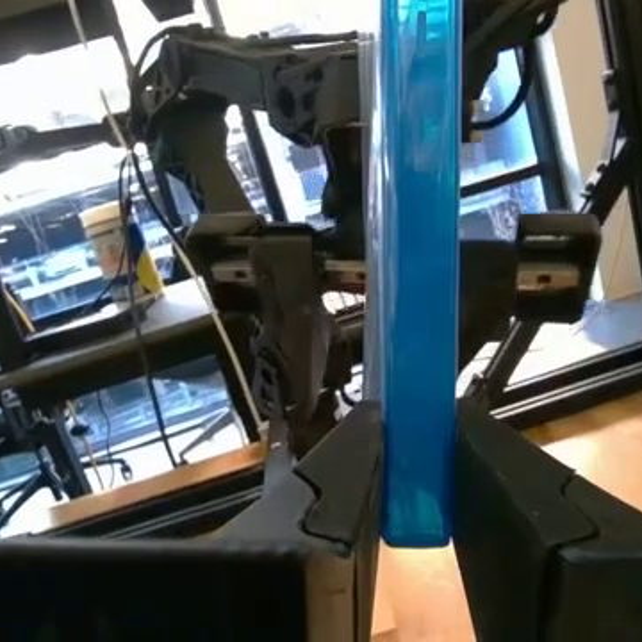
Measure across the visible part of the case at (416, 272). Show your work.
Actual span ~ 1.3 cm
Endpoints: (375, 272), (457, 272)
Span in pixels = 457 - 375 = 82 px
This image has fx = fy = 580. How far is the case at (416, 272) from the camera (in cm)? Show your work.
Depth = focal length * actual span / span in pixels = 580 * 1.3 / 82 = 9.2 cm
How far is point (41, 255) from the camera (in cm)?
288.7
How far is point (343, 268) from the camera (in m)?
0.275
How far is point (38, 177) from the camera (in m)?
2.826
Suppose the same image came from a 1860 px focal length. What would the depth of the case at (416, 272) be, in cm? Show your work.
Depth = focal length * actual span / span in pixels = 1860 * 1.3 / 82 = 29.5 cm
